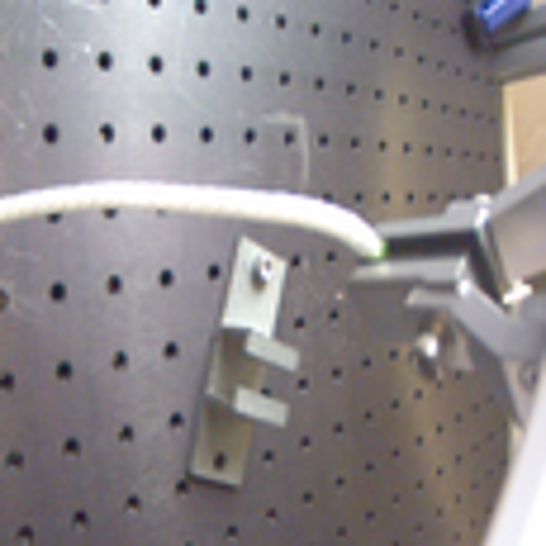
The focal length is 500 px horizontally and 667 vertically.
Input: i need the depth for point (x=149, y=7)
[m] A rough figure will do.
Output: Approx. 0.22 meters.
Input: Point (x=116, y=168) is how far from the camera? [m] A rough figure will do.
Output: Approx. 0.21 meters.
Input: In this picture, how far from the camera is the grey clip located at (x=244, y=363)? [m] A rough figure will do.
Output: Approx. 0.24 meters.
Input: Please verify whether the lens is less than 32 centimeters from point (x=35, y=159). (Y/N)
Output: Y.
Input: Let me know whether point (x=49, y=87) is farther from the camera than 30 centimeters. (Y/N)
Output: N.
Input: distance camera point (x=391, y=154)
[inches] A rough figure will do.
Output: Approx. 12 inches.
